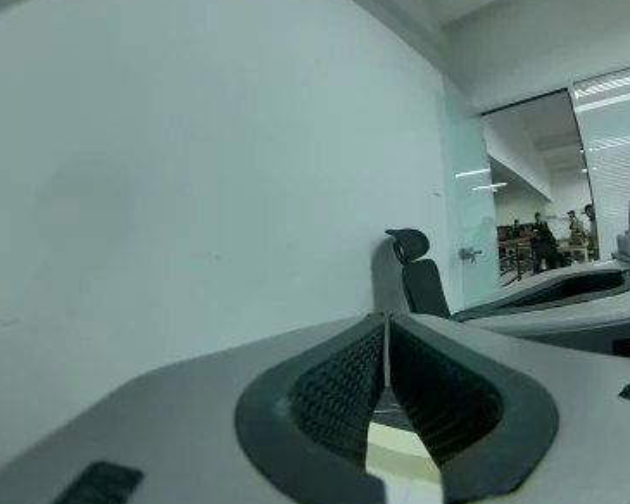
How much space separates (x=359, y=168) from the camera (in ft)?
3.93

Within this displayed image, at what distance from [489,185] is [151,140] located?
244.9 cm

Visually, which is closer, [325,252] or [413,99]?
[325,252]

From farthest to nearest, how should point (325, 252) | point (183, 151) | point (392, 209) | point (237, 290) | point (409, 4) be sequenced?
point (409, 4) > point (392, 209) > point (325, 252) > point (237, 290) > point (183, 151)

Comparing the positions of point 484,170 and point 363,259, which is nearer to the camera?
point 363,259

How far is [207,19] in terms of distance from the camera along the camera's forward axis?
749mm

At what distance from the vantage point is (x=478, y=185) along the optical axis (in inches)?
73.42

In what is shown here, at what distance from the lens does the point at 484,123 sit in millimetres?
2097

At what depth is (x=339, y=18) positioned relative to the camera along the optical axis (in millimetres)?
1077

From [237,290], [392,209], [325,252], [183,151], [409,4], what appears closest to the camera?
[183,151]

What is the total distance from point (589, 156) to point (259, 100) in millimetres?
2418

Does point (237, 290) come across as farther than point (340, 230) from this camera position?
No

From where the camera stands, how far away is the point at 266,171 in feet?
3.11

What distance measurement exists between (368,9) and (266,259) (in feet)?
5.52

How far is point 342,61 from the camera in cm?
111.1

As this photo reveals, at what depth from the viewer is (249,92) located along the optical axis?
0.88m

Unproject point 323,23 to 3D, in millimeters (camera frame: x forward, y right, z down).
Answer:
(1031, -20, -1154)

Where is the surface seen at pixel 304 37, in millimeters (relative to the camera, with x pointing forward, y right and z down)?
(980, -102, -986)

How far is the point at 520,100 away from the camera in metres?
1.57

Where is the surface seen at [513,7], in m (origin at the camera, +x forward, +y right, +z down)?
(1.287, 1.771, -2.277)

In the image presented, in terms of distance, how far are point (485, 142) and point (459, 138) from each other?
2.136 ft

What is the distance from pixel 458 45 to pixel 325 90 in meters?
2.06

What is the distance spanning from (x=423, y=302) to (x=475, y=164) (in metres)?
1.52
